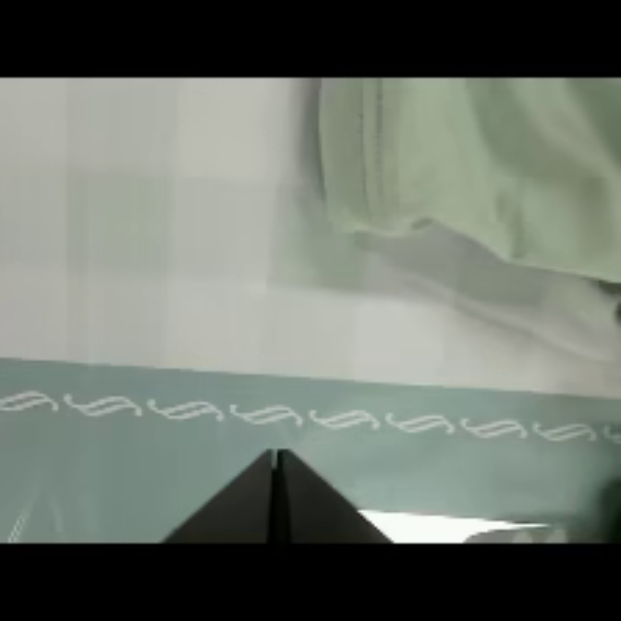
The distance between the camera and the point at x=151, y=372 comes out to 28.3 cm.
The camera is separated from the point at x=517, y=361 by 29.6 cm.
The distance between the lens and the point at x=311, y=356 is 28.7 cm.
